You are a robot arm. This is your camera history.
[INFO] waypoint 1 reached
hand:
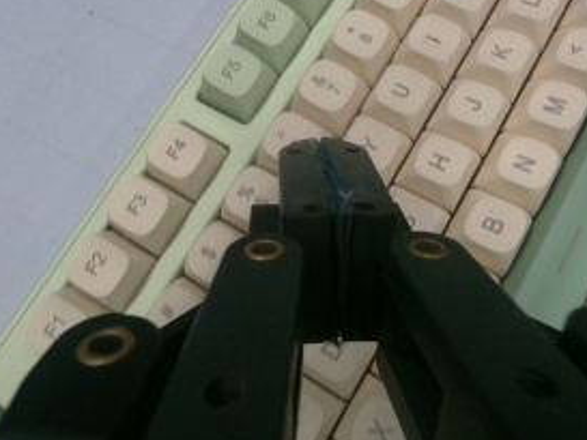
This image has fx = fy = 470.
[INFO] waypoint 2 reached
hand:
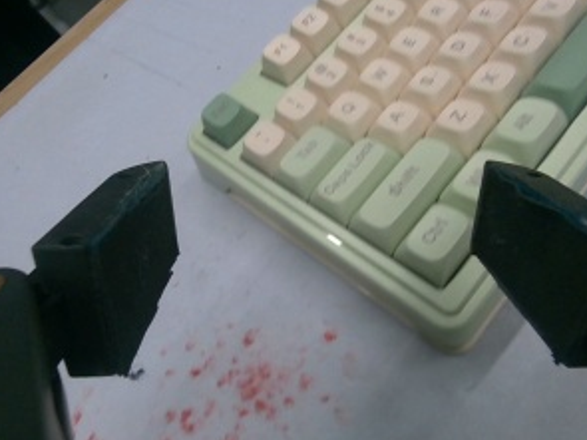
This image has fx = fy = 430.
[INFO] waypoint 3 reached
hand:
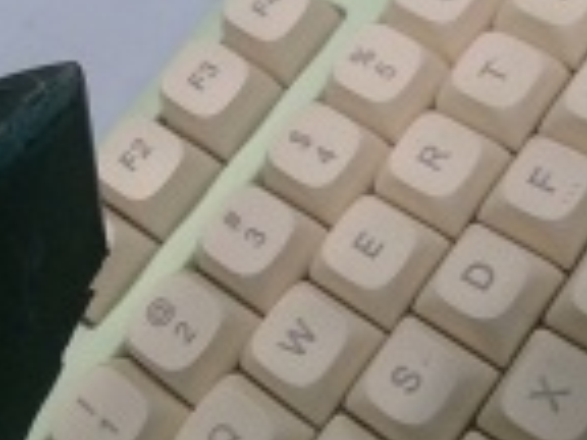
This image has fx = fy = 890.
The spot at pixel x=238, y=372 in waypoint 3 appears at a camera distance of 0.150m.
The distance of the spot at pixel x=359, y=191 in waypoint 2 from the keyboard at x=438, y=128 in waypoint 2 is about 0.035m.
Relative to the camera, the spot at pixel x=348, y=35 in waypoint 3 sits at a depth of 0.169m.
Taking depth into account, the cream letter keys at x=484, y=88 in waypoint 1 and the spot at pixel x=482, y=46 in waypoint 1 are 0.014m apart.
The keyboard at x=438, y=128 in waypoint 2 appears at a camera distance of 0.144m.
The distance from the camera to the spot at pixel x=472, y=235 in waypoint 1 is 0.117m.
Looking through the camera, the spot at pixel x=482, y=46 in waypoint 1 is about 0.131m away.
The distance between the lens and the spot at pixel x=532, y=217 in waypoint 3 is 0.137m.
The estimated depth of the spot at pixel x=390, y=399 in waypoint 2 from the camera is 0.136m.
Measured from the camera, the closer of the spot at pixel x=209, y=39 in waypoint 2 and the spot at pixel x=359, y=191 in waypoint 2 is the spot at pixel x=359, y=191 in waypoint 2.
